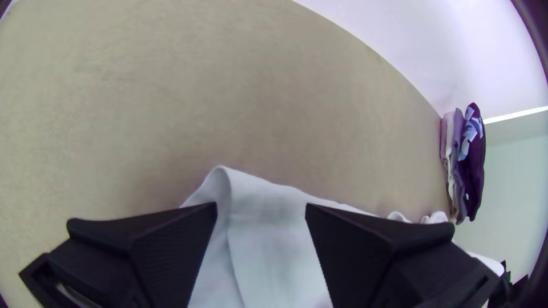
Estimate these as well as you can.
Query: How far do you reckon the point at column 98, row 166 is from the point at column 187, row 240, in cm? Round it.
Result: Somewhere around 8 centimetres.
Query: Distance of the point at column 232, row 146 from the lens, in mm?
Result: Around 126 millimetres.
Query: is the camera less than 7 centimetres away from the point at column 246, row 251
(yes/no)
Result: No
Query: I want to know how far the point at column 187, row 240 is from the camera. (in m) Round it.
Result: It's roughly 0.07 metres from the lens.
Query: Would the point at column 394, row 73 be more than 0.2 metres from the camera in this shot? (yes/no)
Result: Yes
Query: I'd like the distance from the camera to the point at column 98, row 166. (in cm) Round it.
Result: I'd estimate 9 centimetres.
